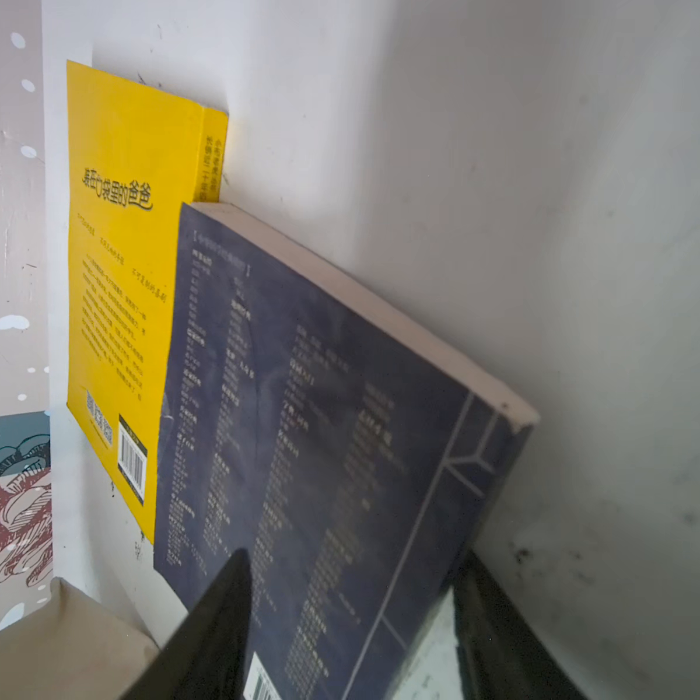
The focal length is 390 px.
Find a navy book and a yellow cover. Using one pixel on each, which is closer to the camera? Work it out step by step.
Navy book: pixel (338, 450), depth ≈ 9.9 cm
Yellow cover: pixel (143, 137), depth ≈ 16.6 cm
Comparison: 9.9 < 16.6
Answer: navy book
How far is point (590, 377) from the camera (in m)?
0.076
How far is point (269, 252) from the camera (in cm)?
11.1
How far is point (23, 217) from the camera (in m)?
0.375
